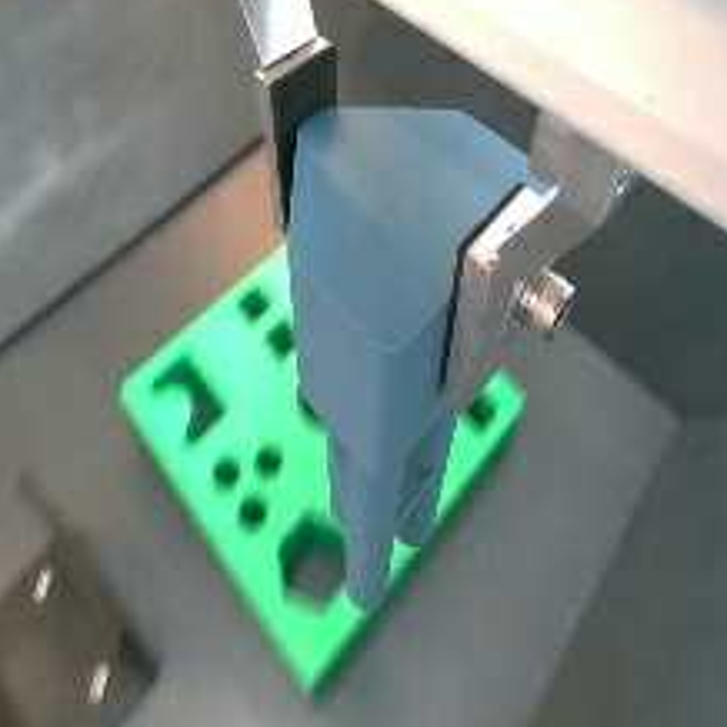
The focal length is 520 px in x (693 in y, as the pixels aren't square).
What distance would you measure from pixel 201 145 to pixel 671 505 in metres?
0.531

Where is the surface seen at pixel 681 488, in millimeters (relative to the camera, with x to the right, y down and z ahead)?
(254, 75, 413)

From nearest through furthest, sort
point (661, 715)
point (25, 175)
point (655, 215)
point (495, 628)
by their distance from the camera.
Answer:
point (661, 715) → point (495, 628) → point (655, 215) → point (25, 175)

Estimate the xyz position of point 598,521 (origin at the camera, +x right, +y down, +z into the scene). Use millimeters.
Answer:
(192, 97, 422)

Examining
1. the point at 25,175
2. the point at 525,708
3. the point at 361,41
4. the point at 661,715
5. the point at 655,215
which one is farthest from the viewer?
the point at 361,41

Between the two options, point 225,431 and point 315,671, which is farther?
point 225,431

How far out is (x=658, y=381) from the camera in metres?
0.468

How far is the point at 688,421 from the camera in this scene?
0.458 metres

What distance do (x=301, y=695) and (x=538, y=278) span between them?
32.3cm

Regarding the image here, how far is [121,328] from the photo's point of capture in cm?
49.7

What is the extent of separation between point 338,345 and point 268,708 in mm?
304

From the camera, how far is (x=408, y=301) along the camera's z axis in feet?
0.382

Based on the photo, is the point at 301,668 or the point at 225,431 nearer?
the point at 301,668

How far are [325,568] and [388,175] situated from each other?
30.6 centimetres

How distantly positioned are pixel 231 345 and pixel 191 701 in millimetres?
204

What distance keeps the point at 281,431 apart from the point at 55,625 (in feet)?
0.638

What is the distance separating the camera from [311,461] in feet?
1.263

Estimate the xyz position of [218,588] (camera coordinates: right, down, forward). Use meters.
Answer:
(-0.111, 0.129, 0.391)

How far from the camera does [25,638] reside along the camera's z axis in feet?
1.193

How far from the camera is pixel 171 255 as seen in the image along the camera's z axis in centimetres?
54.0

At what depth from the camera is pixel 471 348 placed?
117 millimetres

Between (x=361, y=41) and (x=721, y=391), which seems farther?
(x=361, y=41)

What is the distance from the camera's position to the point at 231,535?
0.358 metres
